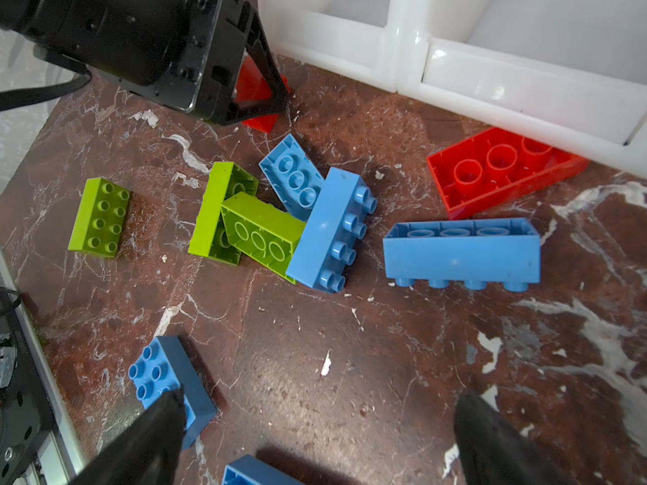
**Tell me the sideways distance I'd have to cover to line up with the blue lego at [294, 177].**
left by 12 millimetres

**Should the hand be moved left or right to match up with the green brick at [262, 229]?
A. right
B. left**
B

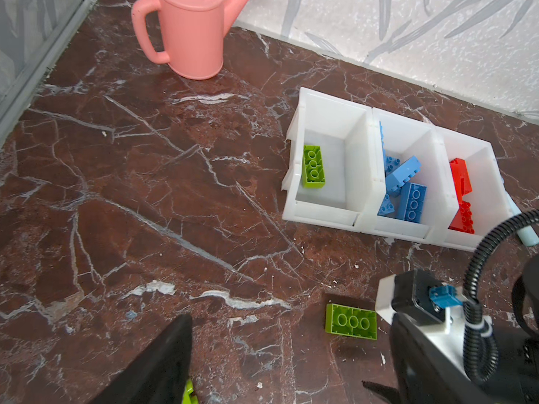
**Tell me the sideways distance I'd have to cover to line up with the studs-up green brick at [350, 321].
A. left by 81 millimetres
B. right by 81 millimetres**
B

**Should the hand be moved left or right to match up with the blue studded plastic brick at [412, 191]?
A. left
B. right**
B

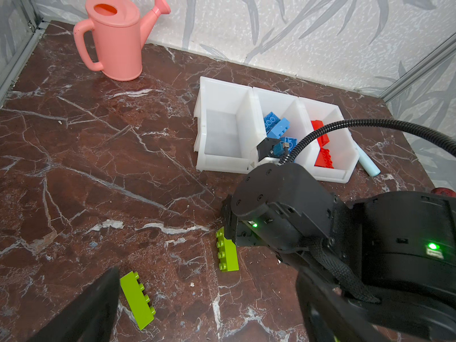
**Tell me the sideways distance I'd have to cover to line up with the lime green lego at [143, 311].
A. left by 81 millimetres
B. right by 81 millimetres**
A

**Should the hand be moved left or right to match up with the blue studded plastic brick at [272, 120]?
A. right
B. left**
A

